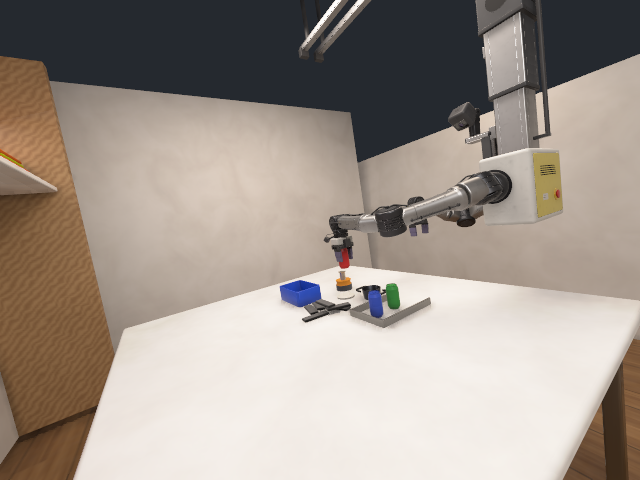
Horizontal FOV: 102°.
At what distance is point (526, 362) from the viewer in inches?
25.04

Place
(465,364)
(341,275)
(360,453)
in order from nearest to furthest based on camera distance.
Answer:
(360,453) < (465,364) < (341,275)

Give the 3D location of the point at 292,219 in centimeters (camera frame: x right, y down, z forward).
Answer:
(-31.9, -23.8, 302.6)

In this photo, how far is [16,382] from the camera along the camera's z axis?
5.479 ft

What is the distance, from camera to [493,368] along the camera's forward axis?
63.3cm

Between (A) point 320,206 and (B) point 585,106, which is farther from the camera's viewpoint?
(A) point 320,206

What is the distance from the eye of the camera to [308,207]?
10.309ft

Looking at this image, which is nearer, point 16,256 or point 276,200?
point 16,256

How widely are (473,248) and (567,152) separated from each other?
102.0cm

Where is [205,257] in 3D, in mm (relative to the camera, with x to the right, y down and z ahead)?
(-1105, 169, 2519)

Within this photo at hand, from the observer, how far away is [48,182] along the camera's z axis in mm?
1755

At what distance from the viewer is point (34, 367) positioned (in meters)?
1.714

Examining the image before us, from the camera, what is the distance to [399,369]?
0.685m

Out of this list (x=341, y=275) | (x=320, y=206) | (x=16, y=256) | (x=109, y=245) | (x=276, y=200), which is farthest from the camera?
(x=320, y=206)

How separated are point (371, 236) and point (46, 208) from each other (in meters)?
3.230

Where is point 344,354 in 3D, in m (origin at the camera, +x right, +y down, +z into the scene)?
(0.075, 0.350, 0.799)

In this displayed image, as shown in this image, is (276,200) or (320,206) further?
(320,206)

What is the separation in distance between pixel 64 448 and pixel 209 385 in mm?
1714

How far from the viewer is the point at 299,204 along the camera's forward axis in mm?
3076

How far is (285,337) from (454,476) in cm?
66.7

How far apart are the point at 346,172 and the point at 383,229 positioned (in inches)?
104.89

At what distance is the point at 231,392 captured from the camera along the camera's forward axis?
0.699 m

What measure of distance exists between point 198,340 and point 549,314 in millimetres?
1279
